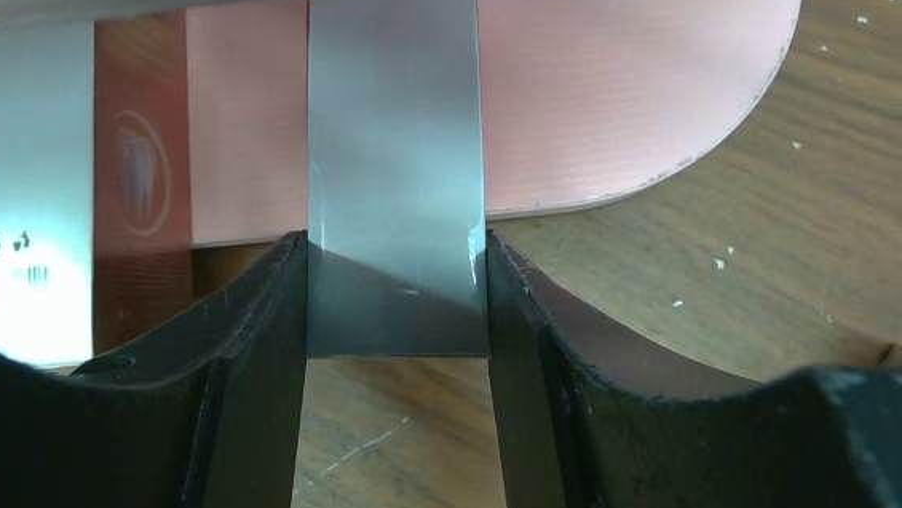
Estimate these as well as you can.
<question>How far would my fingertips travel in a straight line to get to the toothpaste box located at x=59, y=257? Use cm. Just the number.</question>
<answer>7.6</answer>
